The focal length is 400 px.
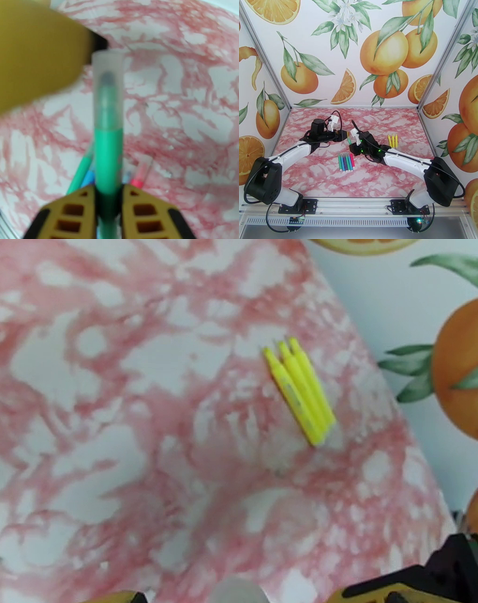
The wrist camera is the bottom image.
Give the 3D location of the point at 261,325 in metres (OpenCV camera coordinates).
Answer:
(0.025, -0.112, 0.459)

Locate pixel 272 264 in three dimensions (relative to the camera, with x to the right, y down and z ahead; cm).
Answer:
(4.5, -22.1, 53.6)

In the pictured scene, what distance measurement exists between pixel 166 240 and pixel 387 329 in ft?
1.45

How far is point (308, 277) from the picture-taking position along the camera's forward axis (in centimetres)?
60.4

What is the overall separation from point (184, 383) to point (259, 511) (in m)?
0.13

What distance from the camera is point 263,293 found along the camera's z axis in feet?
1.61

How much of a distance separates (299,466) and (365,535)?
0.12m

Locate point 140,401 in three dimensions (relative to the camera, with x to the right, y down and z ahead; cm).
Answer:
(-7.8, -1.5, 30.9)

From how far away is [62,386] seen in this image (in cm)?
26.7

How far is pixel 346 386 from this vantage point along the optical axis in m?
0.54

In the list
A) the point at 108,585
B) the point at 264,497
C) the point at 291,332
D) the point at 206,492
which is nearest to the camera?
the point at 108,585

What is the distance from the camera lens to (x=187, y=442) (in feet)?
1.06

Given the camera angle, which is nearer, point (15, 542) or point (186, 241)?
point (15, 542)

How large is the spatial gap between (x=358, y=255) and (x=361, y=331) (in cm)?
14.4

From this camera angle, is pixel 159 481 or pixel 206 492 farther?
pixel 206 492

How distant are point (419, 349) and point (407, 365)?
0.04 meters

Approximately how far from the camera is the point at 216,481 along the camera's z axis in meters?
0.33

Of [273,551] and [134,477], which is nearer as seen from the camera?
[134,477]

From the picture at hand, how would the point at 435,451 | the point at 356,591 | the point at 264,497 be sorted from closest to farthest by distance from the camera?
the point at 356,591 < the point at 264,497 < the point at 435,451

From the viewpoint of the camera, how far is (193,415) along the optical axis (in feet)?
1.12

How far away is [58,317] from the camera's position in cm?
28.3

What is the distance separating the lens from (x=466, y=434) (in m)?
0.64

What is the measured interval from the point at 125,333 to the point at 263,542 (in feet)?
0.70
